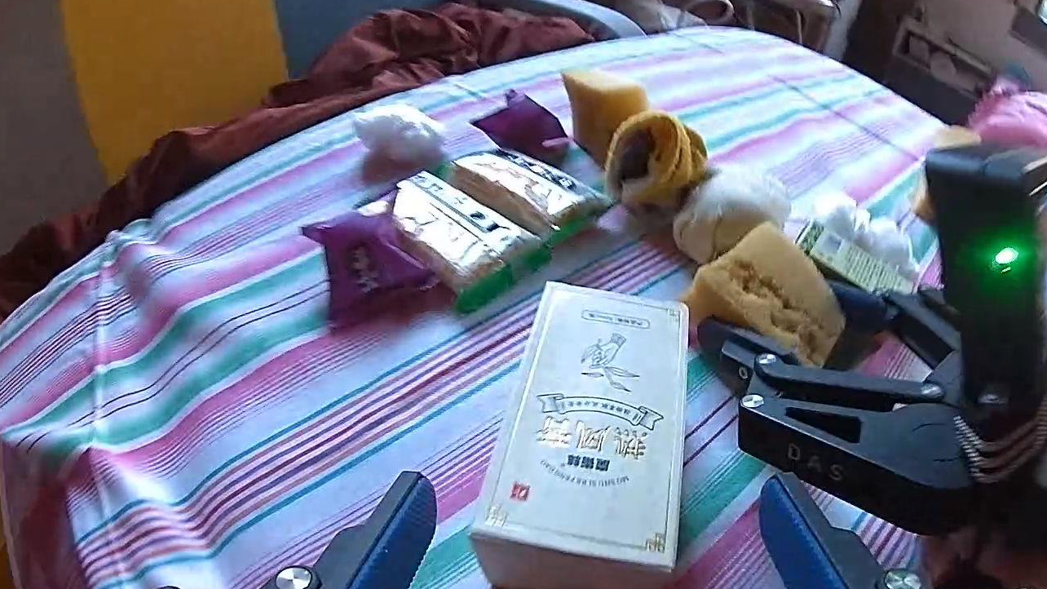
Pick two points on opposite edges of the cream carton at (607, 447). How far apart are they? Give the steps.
Actual span ≈ 5.1 cm
Edge pixels: (501, 431), (684, 460)
Apparent span = √((684 − 501)² + (460 − 431)²) = 185 px
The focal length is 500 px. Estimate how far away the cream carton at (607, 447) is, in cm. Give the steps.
Depth = focal length × actual span / apparent span = 500 × 5.1 / 185 = 13.8 cm
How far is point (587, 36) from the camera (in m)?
0.626
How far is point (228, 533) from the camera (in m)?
0.148
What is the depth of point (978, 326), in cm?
10.0
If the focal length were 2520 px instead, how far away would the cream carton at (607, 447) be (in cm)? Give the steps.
Depth = focal length × actual span / apparent span = 2520 × 5.1 / 185 = 69.5 cm
